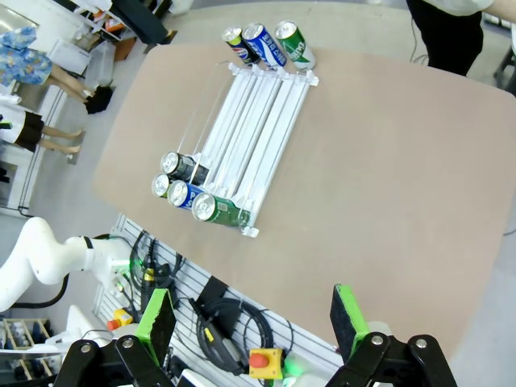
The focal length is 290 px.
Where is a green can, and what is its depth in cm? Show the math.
Pixel: (212, 209)
Endpoints: (217, 223), (224, 198)
Size in pixels = √((224 - 217)² + (223 - 198)²) = 26 px
Actual size ≈ 4.8 cm
Depth = focal length × actual size / size in pixels = 290 × 4.8 / 26 = 53.5 cm
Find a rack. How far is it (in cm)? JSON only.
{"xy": [240, 152], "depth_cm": 66.9}
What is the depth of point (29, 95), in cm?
303.2
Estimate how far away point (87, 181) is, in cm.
262.4
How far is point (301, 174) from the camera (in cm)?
59.7
